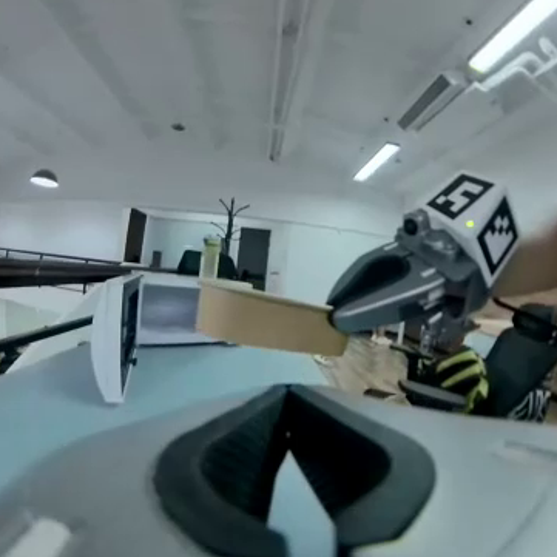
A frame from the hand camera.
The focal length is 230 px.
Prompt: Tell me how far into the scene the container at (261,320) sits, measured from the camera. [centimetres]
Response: Approximately 18.7 cm

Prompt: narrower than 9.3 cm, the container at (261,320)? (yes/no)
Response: Yes

